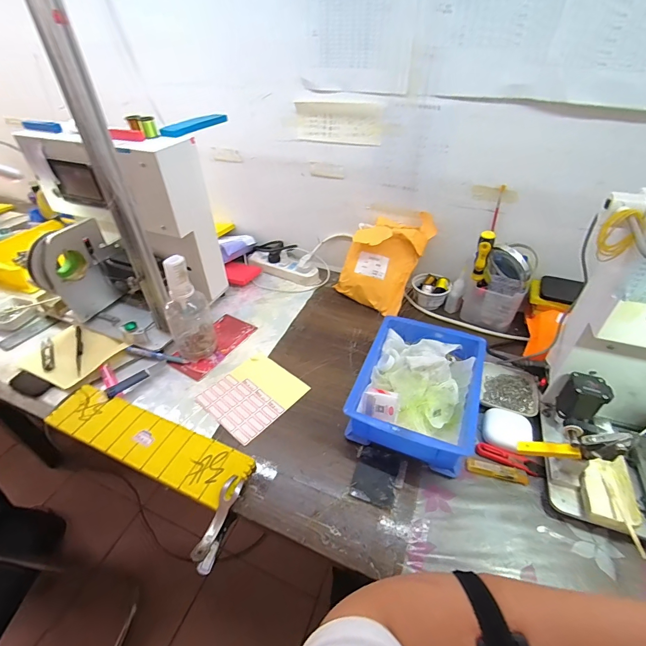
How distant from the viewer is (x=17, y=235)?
0.937m

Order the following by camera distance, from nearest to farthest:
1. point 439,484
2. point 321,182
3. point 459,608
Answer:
point 459,608 < point 439,484 < point 321,182

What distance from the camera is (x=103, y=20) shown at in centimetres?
74.0

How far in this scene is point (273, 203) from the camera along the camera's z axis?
88.6 cm

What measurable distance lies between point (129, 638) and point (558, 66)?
1.507 meters

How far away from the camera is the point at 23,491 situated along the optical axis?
1170 millimetres

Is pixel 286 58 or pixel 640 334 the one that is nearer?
pixel 640 334

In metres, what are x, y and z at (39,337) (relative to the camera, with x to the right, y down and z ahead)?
(-0.594, 0.030, 0.739)

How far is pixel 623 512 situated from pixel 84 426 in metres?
0.763

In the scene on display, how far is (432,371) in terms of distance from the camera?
583 millimetres

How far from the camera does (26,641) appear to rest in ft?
2.663

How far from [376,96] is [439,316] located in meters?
0.448

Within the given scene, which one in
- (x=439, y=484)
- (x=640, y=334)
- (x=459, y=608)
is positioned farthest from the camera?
(x=439, y=484)

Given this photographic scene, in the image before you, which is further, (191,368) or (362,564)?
(191,368)

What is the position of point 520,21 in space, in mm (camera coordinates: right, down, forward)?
(293, -448, 525)

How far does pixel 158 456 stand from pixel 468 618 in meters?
0.438

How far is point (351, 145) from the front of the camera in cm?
72.3

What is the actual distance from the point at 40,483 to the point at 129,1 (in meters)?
1.392

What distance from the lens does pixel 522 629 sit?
0.850 ft

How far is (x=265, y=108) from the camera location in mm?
756

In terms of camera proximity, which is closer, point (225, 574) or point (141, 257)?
point (141, 257)

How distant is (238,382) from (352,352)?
22.3 cm

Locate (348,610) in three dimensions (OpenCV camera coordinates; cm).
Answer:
(2.1, 23.2, 28.5)
